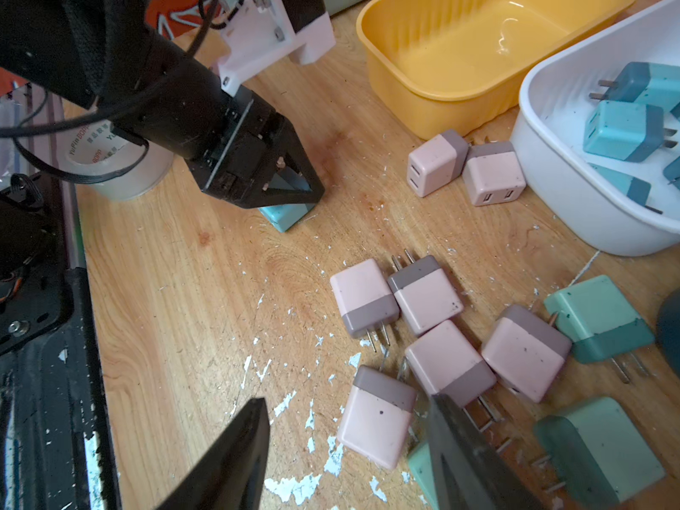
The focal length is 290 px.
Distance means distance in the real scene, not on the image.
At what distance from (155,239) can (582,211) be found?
0.379 m

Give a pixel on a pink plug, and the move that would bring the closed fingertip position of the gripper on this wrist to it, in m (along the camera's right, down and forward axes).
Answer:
(375, 428), offset (0.019, 0.052, 0.084)

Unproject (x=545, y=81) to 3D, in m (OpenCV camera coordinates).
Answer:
(0.176, -0.138, 0.236)

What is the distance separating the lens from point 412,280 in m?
0.212

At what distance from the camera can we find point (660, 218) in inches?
6.45

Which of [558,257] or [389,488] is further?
[558,257]

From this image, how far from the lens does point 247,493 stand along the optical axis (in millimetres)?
76

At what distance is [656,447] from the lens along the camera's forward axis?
0.579 feet

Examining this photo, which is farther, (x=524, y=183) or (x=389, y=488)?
(x=524, y=183)

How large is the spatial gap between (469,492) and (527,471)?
0.551ft

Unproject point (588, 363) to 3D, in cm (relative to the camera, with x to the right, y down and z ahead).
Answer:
(17.5, 7.1, 19.8)

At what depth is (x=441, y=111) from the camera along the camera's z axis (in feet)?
0.802

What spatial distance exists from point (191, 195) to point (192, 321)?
13.1 cm

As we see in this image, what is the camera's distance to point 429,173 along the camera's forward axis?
0.237 metres

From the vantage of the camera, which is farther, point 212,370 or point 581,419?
point 212,370

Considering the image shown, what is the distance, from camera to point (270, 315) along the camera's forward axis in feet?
0.813

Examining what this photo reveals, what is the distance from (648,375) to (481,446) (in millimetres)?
215

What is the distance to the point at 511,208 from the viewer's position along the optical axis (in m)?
0.252
